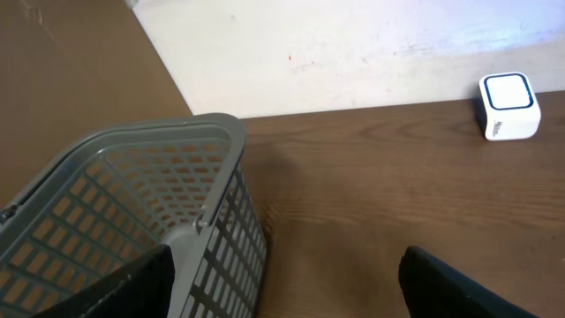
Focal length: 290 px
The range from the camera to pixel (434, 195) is 54 centimetres.
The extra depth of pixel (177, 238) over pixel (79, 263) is 15 centimetres.
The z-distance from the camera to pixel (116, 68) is 63 centimetres.
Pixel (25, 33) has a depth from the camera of 47 centimetres.
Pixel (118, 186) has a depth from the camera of 48 centimetres.
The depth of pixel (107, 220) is 47 centimetres.
